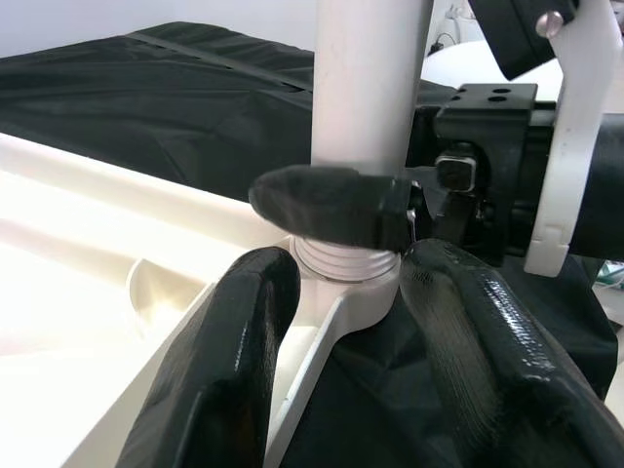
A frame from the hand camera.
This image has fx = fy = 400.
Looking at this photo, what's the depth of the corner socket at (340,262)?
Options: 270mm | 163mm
163mm
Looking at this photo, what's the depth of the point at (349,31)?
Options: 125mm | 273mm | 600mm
125mm
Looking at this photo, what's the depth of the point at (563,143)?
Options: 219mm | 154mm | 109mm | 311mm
109mm
